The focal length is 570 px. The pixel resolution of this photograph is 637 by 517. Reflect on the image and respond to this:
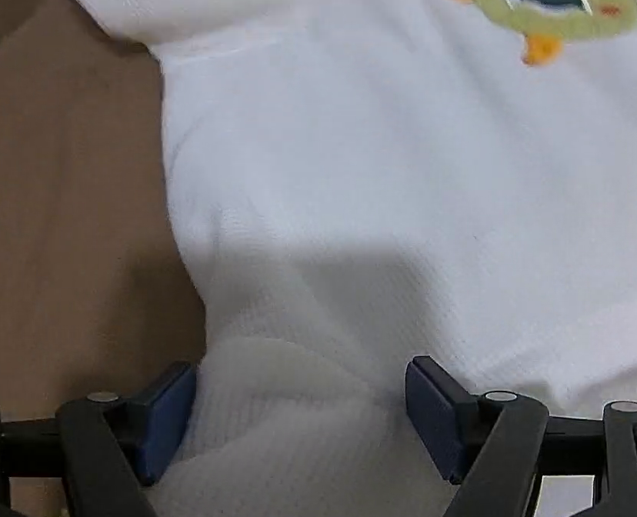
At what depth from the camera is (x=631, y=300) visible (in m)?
0.15

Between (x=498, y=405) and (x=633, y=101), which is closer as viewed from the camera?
(x=498, y=405)

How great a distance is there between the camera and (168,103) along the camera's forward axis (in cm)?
26.0

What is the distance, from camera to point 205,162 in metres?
0.23

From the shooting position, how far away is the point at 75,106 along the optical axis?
0.28 meters

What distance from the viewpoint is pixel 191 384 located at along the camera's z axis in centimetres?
13.5

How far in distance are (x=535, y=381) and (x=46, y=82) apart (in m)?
0.32

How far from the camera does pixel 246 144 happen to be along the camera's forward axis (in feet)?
0.74

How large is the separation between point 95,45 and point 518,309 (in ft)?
1.01

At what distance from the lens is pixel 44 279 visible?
206 millimetres

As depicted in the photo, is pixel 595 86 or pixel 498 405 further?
pixel 595 86

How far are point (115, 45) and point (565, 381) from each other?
0.32m

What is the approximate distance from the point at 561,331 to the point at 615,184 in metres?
0.07

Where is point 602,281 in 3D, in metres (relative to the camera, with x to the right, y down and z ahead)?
(0.089, 0.008, 0.160)

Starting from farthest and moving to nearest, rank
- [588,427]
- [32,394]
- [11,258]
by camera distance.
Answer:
1. [11,258]
2. [32,394]
3. [588,427]

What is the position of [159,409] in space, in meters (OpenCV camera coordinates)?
(-0.030, 0.029, 0.103)

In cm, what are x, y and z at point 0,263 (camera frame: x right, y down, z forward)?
(-13.7, 0.3, 21.6)

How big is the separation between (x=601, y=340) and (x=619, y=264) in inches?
1.17

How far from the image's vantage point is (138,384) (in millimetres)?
170

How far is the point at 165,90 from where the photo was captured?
0.883 feet

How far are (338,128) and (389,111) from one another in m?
0.02

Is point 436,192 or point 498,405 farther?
point 436,192

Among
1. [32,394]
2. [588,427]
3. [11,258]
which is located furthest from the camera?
[11,258]
